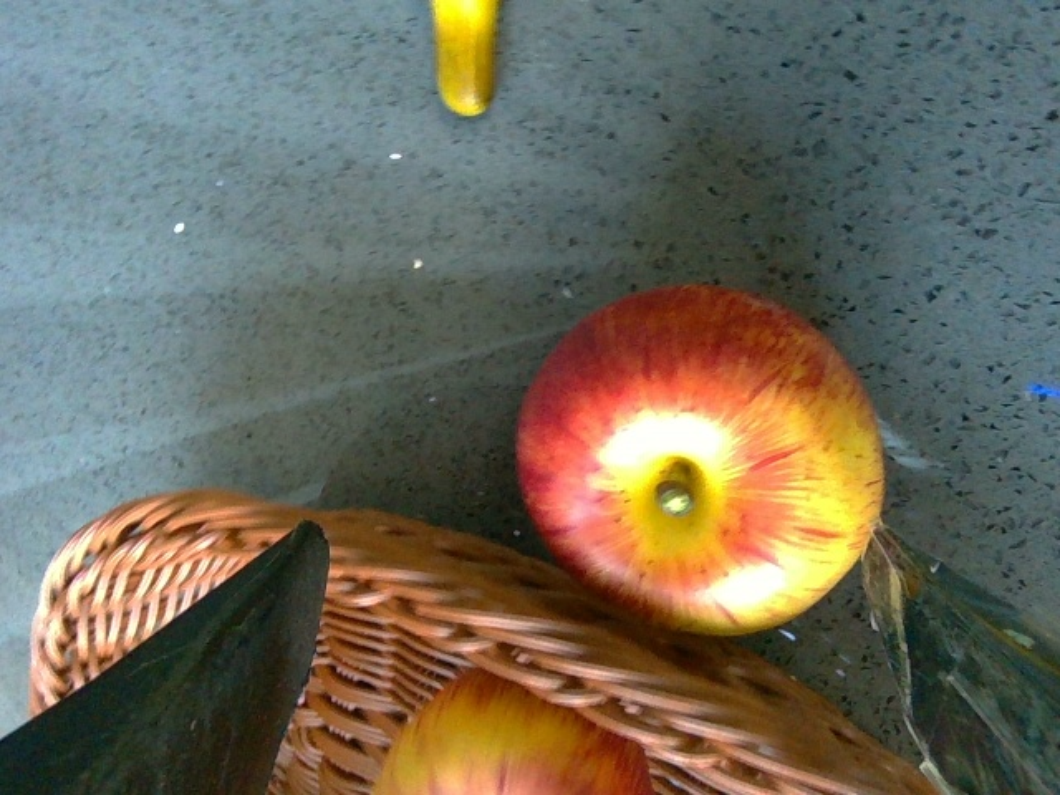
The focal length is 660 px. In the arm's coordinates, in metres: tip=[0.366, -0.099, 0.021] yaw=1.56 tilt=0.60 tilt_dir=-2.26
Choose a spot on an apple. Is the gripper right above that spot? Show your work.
Apple: at (701, 451)
Where the gripper would land: (641, 500)
Offset right in the image ≈ 0.011 m
Offset up in the image ≈ 0.011 m
Image right, in the arm's axes = (cos(yaw), sin(yaw)) = (cos(1.56), sin(1.56)) = (0.011, 1.000)
Image up, in the arm's axes = (-sin(yaw), cos(yaw)) = (-1.000, 0.011)
Move = offset right · image right + offset up · image up = 0.011 · (0.011, 1.000) + 0.011 · (-1.000, 0.011) = (-0.011, 0.011) m
Target = tip + move = (0.366, -0.099) + (-0.011, 0.011) = (0.355, -0.088) m
Length of the move = √((-0.011)² + 0.011²) = 0.016 m
Lined up (within 0.02 m)? 0.016 < 0.02, so yes
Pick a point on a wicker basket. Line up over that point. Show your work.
Wicker basket: at (424, 603)
Where the gripper would land: (641, 500)
Offset right in the image ≈ -0.041 m
Offset up in the image ≈ -0.025 m
Image right, in the arm's axes = (cos(yaw), sin(yaw)) = (cos(1.56), sin(1.56)) = (0.011, 1.000)
Image up, in the arm's axes = (-sin(yaw), cos(yaw)) = (-1.000, 0.011)
Move = offset right · image right + offset up · image up = -0.041 · (0.011, 1.000) + (-0.025) · (-1.000, 0.011) = (0.025, -0.041) m
Target = tip + move = (0.366, -0.099) + (0.025, -0.041) = (0.391, -0.140) m
Length of the move = √(0.025² + (-0.041)²) = 0.048 m
Lined up before the move (within 0.02 m)? 0.048 ≥ 0.02, so no
